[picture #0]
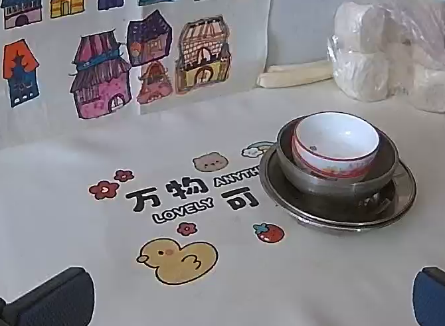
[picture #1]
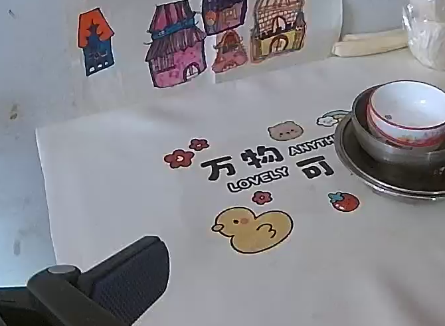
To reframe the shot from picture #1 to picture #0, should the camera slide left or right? right
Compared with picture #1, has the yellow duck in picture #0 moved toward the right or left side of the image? left
